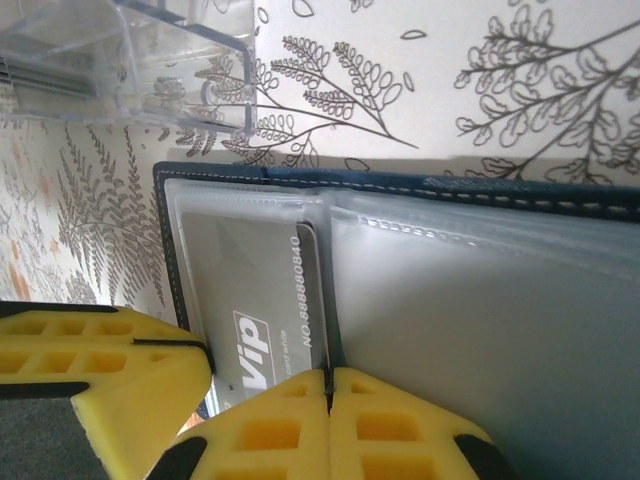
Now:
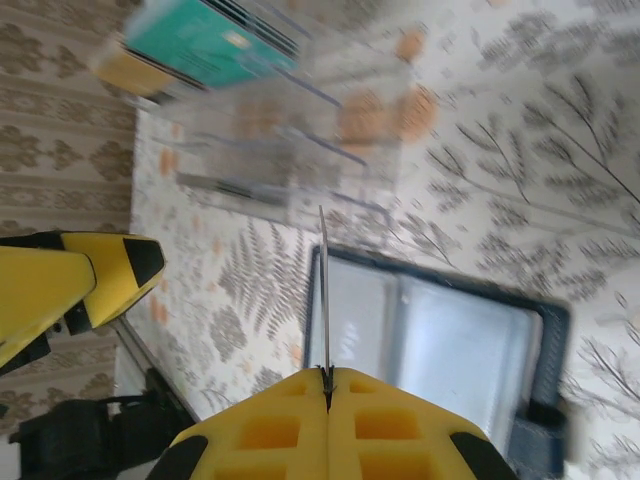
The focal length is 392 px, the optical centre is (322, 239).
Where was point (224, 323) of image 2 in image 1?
[79, 296]
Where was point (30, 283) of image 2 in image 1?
out of view
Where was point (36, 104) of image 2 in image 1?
out of view
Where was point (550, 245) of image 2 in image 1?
out of view
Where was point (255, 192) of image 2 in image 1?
[18, 65]
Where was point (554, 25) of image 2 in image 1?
out of view
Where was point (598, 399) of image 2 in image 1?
out of view
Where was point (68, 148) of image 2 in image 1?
out of view
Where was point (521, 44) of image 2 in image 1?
out of view
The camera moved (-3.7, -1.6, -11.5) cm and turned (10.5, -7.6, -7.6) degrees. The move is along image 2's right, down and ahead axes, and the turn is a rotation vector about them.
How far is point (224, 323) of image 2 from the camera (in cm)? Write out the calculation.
In image 1: (79, 296)
Lens distortion: small
With the camera's turn undone = (79, 296) rotated by (-10.5, 7.6, 7.6) degrees = (129, 336)
Parallax in x = 129 − 224 = -95 px
Pixels from centre = 129 − 322 = -193 px
Depth = (focal length × move right − pixels from centre × move ahead) ÷ parallax = (392 × (-3.7) − (-193) × (-11.5)) ÷ (-95) = (-1450.4 − 2219.5) ÷ (-95) = -3669.9 ÷ (-95) = 38.6 cm
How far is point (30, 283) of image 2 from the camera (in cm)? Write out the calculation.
In image 1: out of view, so can't triangulate
Depth ≈ 14.3 cm
